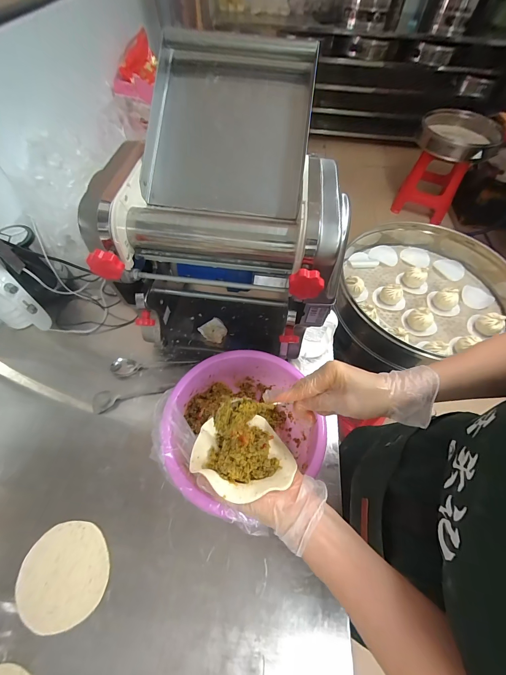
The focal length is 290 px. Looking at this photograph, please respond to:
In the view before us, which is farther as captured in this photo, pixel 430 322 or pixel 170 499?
pixel 430 322

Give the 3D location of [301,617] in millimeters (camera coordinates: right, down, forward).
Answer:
(73, 422, 431)

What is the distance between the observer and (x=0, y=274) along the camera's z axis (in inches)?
21.66

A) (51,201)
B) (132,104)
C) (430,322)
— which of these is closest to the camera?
(51,201)

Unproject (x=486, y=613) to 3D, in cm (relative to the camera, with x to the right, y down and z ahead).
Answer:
(15.9, 18.8, 19.5)

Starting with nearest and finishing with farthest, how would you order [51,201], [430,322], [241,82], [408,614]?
[408,614] < [241,82] < [51,201] < [430,322]

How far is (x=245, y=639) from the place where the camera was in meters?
0.41

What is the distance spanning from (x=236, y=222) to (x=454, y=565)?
435 millimetres

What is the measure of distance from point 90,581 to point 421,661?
1.492 ft

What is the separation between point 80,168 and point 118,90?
588 mm

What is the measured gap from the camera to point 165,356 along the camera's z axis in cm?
65.9

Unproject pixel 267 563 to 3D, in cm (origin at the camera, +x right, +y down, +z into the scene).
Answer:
(2.4, 36.7, 46.5)

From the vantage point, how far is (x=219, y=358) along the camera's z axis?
1.746 feet

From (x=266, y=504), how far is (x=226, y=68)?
2.211 ft

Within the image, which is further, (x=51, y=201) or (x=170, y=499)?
(x=51, y=201)

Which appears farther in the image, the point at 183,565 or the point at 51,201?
the point at 51,201

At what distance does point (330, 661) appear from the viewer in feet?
1.34

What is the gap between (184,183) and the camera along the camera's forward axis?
0.49m

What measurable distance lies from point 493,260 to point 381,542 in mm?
947

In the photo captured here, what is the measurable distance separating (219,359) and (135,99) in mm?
1136

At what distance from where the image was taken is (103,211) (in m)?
0.39

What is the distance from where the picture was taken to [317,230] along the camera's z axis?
14.93 inches

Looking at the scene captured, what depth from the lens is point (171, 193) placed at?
47.8cm
